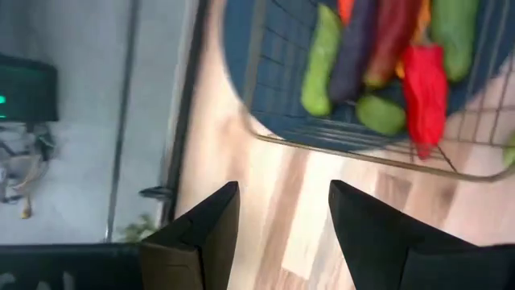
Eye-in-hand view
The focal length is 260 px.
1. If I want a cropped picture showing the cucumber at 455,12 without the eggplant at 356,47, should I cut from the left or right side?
Left.
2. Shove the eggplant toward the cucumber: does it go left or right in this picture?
Right.
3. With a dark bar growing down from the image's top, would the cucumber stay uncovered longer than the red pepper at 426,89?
No.
